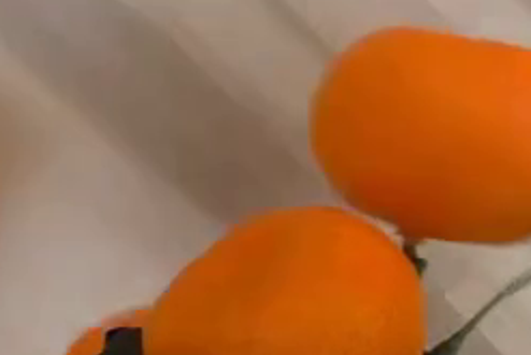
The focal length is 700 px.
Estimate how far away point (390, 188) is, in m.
0.119
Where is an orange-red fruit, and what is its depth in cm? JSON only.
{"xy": [458, 125], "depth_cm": 11.0}
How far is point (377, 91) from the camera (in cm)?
11.6
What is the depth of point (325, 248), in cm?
8.7
